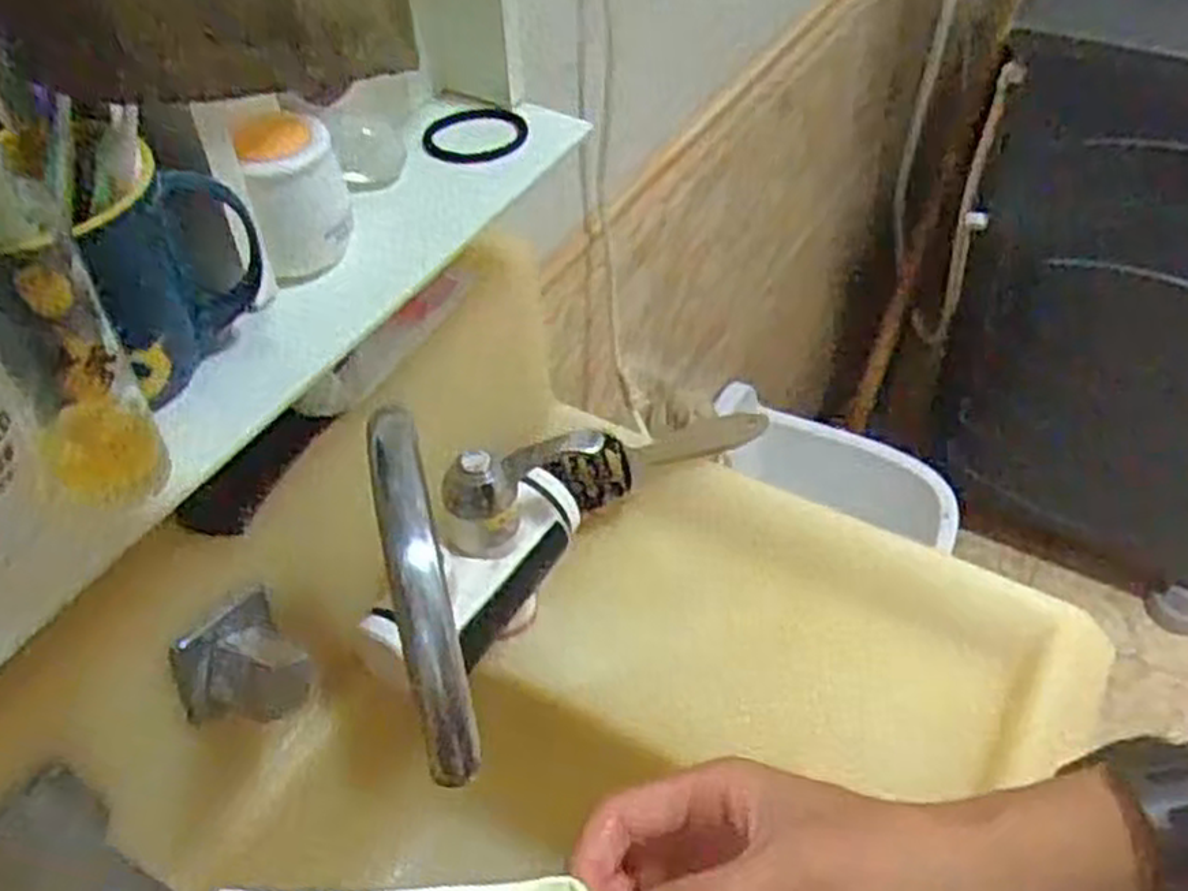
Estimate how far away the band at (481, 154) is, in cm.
62.9
